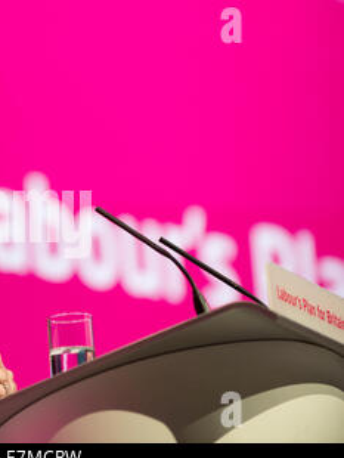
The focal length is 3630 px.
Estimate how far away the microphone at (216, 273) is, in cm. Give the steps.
Edges: (159, 239), (265, 305)
Physical size across the line of sight ~ 17.5 cm
Apparent size = sqrt((265 - 159)**2 + (305 - 239)**2) = 125 px
Depth = focal length * physical size / apparent size = 3630 * 17.5 / 125 = 508.2 cm
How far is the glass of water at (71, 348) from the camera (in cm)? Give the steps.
Edges: (64, 312), (64, 372)
Physical size across the line of sight ~ 8.5 cm
Apparent size = 372 - 312 = 60 px
Depth = focal length * physical size / apparent size = 3630 * 8.5 / 60 = 514.2 cm
